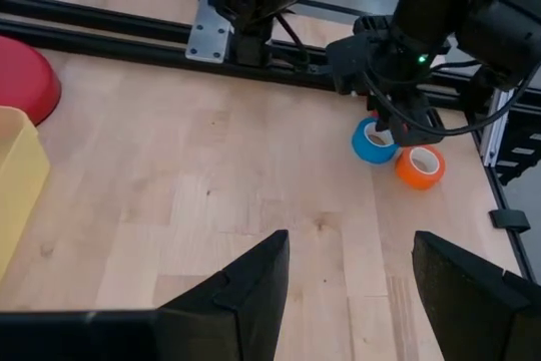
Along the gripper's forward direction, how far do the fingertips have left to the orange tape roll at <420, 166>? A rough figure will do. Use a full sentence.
Moving straight along its axis, the tool tip reaches the level of the orange tape roll at <420, 166> after 32 centimetres.
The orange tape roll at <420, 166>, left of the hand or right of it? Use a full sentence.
In the photo, the orange tape roll at <420, 166> is found to the right of the gripper.
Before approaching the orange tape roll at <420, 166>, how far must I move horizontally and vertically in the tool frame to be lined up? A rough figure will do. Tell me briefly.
Move 13 centimetres to the right and 7 centimetres down.
